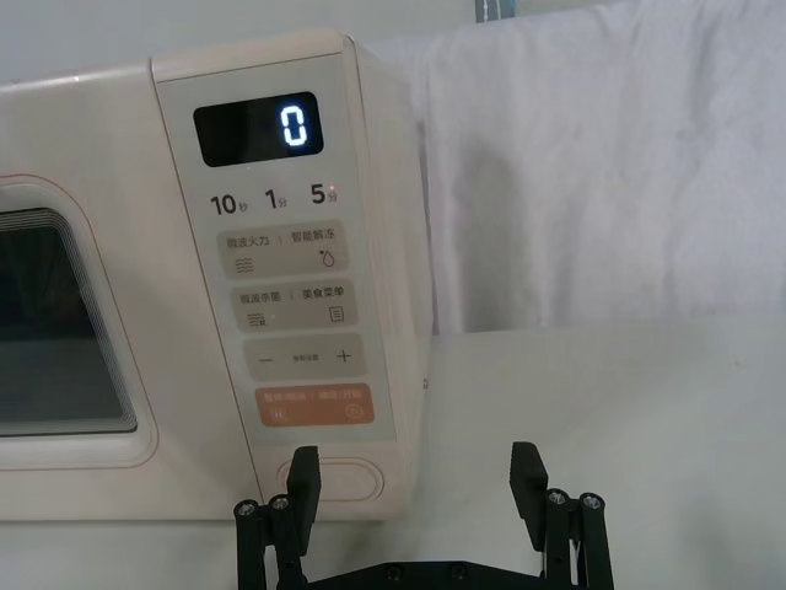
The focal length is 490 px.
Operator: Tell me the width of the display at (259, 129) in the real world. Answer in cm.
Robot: about 2.4 cm
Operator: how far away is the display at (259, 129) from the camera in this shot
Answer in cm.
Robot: about 19.4 cm
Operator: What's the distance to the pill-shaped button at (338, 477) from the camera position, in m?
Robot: about 0.252 m
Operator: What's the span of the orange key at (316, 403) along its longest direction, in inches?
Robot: about 2.3 in
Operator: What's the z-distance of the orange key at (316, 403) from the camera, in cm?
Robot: about 23.7 cm
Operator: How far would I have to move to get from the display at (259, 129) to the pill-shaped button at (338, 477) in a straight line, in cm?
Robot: about 17.3 cm
